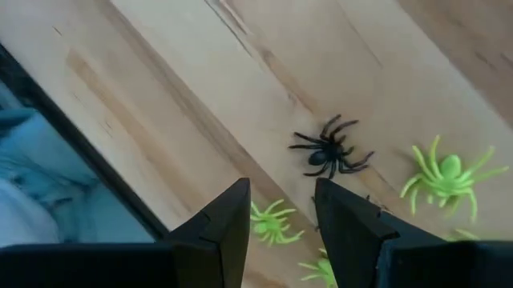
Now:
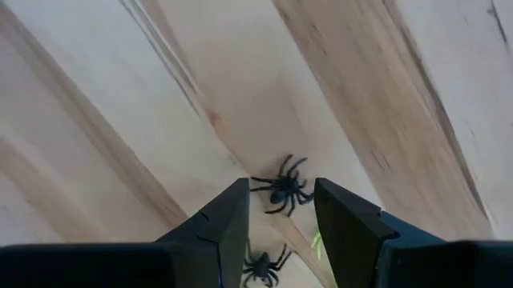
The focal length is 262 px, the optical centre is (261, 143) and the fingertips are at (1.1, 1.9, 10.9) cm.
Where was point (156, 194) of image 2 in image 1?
[223, 136]
